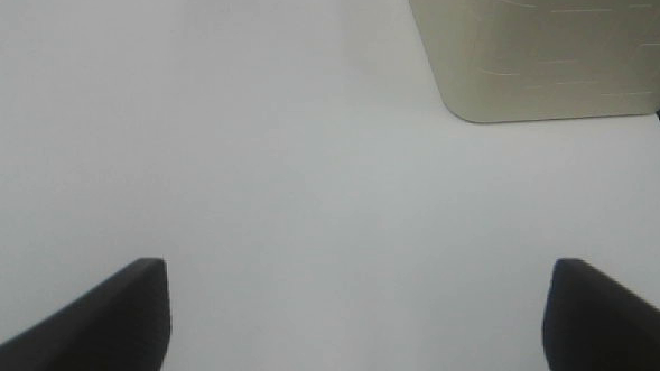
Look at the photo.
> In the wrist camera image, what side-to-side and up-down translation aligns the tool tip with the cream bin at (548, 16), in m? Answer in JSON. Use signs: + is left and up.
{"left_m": -0.136, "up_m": 0.023}
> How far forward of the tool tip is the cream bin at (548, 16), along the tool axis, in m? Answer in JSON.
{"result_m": 0.289}
